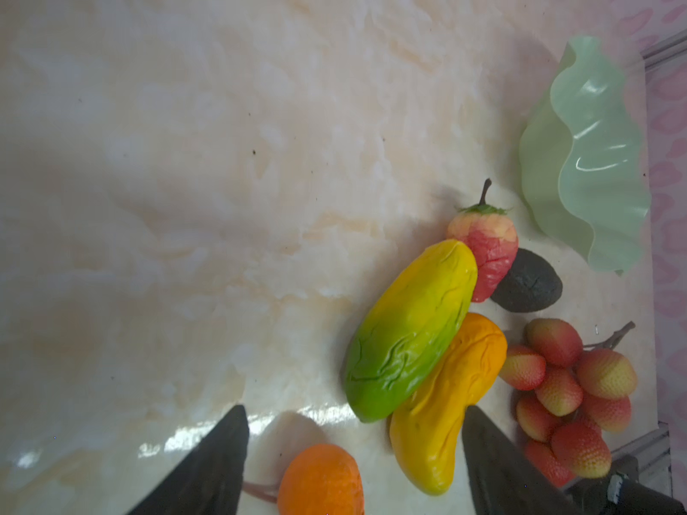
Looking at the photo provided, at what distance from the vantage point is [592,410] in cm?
23.7

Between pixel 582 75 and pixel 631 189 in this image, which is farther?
pixel 631 189

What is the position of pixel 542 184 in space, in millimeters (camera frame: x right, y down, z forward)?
(183, -62, 257)

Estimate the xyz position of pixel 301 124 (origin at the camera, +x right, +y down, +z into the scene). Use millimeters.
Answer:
(-26, -78, 182)

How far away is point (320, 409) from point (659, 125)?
0.911 meters

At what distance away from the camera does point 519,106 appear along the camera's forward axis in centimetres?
31.8

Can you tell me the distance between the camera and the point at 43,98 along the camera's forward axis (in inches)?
4.88

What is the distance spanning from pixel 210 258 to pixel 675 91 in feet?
3.163

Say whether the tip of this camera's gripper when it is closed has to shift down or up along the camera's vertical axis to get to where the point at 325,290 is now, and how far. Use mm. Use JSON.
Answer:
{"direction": "up", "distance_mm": 31}

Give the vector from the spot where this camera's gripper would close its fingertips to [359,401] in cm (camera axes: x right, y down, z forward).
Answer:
(0.6, 2.5, 6.9)

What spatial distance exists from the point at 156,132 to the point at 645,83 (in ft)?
3.229

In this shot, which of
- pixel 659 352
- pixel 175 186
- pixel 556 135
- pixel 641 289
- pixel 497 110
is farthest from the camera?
pixel 659 352

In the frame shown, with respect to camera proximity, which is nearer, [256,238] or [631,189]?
[256,238]

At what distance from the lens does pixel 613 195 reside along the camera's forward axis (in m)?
0.343

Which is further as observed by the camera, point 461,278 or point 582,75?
point 582,75

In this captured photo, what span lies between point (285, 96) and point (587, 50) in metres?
0.317

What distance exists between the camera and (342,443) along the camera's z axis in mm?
184

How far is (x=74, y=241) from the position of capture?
0.415 feet

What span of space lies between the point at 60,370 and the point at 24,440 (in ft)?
0.082

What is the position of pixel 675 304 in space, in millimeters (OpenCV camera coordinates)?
(677, 90, 561)

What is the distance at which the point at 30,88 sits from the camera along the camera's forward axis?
122mm

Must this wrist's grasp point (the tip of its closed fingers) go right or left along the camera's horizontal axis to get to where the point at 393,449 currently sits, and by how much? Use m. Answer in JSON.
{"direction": "right", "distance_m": 0.030}

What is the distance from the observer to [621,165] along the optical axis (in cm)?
34.5

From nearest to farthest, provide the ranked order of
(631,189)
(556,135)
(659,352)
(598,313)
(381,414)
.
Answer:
(381,414), (556,135), (631,189), (598,313), (659,352)

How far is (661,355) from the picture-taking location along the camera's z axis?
0.569m

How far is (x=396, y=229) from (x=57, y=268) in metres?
0.184

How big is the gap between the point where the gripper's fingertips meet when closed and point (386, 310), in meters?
0.085
